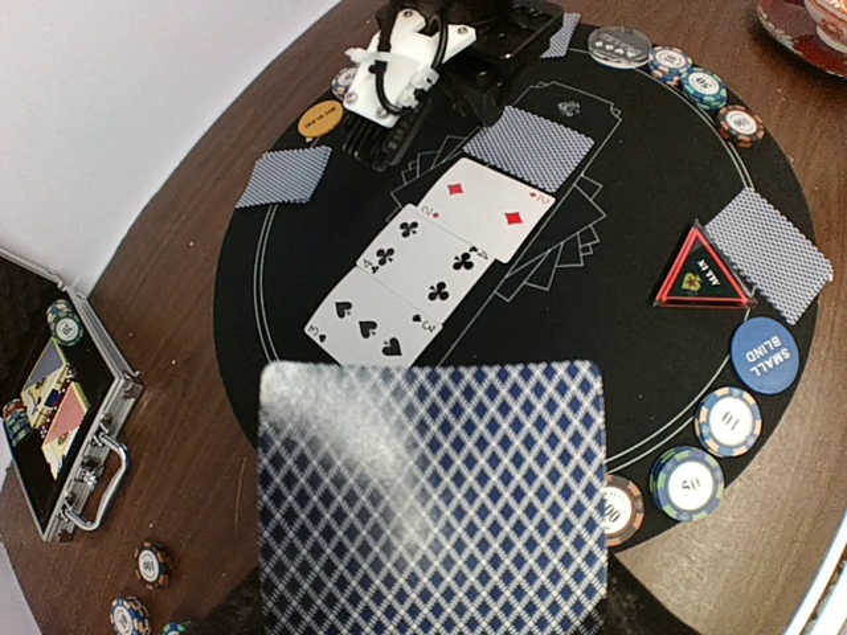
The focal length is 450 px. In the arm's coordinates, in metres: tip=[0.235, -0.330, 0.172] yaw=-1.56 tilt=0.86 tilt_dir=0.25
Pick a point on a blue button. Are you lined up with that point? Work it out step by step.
Blue button: pixel (765, 356)
Where the gripper would land if lowered vertically: (439, 561)
Error right in the picture ≈ 0.163 m
Error up in the picture ≈ 0.085 m
Picture right, in the arm's axes = (cos(yaw), sin(yaw)) = (cos(-1.56), sin(-1.56)) = (0.011, -1.000)
Picture up, in the arm's axes = (-sin(yaw), cos(yaw)) = (1.000, 0.011)
Move = error right × picture right + error up × picture up = 0.163 × (0.011, -1.000) + 0.085 × (1.000, 0.011) = (0.087, -0.162) m
Target = tip + move = (0.235, -0.330) + (0.087, -0.162) = (0.322, -0.492) m
Length of the move = √(0.087² + (-0.162)²) = 0.184 m
Lined up (within 0.02 m)? 0.184 ≥ 0.02, so no
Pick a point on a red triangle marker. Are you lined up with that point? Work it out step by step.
Red triangle marker: pixel (702, 278)
Where the gripper would land if lowered vertically: (439, 561)
Error right in the picture ≈ 0.131 m
Error up in the picture ≈ 0.140 m
Picture right, in the arm's axes = (cos(yaw), sin(yaw)) = (cos(-1.56), sin(-1.56)) = (0.011, -1.000)
Picture up, in the arm's axes = (-sin(yaw), cos(yaw)) = (1.000, 0.011)
Move = error right × picture right + error up × picture up = 0.131 × (0.011, -1.000) + 0.140 × (1.000, 0.011) = (0.141, -0.129) m
Target = tip + move = (0.235, -0.330) + (0.141, -0.129) = (0.376, -0.459) m
Length of the move = √(0.141² + (-0.129)²) = 0.191 m
Lined up (within 0.02 m)? 0.191 ≥ 0.02, so no
